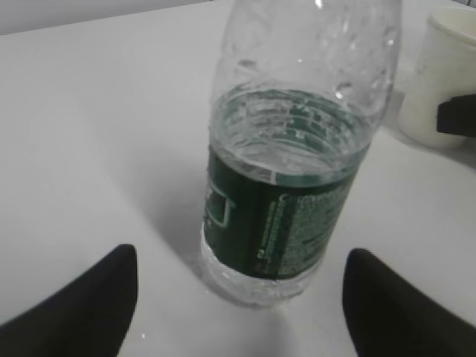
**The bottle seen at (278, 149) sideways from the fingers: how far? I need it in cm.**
right by 1.1cm

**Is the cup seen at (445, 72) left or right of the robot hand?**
right

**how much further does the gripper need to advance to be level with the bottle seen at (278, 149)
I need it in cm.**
roughly 1.2cm

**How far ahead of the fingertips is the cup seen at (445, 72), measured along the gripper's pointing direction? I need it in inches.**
roughly 6.2in

